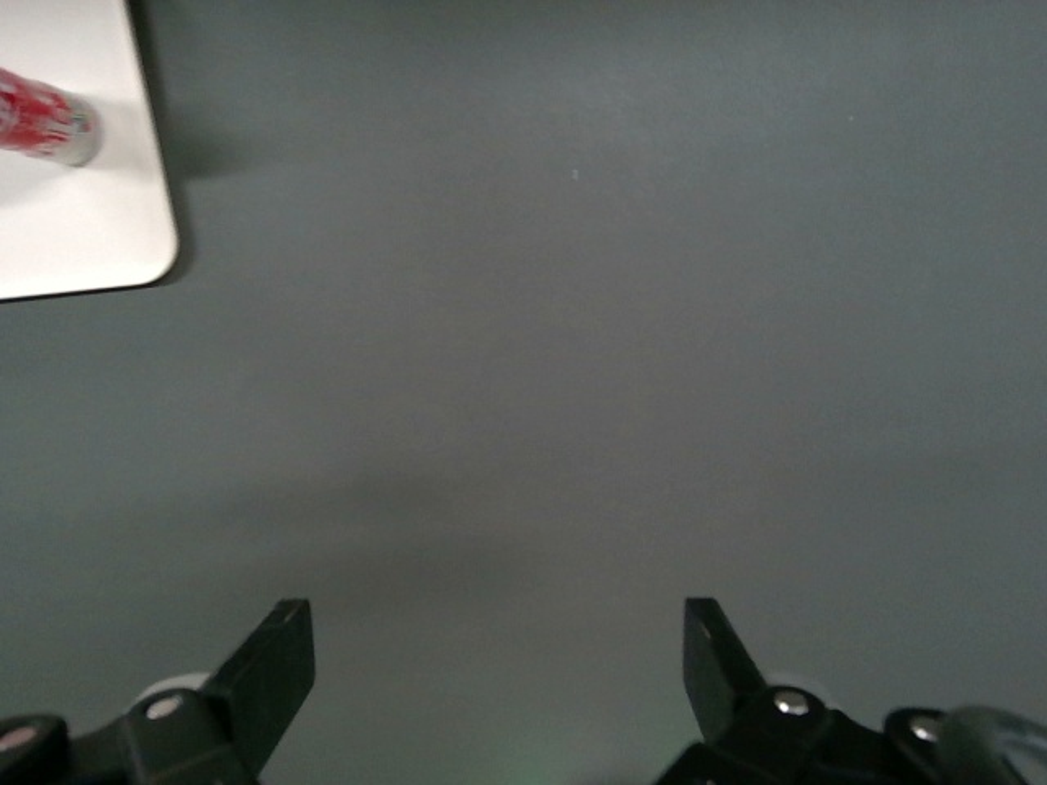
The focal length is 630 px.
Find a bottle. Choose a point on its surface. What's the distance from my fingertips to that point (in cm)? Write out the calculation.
Where the fingertips would meet: at (491, 610), depth ~ 15.5 cm
Bottle: at (38, 115), depth ~ 41.3 cm
Ahead = object depth - fingertip depth = 41.3 - 15.5 = 25.8 cm
Right of the fingertips ~ -31.6 cm
Down from the fingertips ~ -23.7 cm
Distance = sqrt(ahead**2 + right**2 + down**2) = sqrt(25.8**2 + (-31.6)**2 + (-23.7)**2) = 47.2 cm
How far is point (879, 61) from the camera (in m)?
0.49
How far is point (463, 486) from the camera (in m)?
0.55
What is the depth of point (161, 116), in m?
0.47
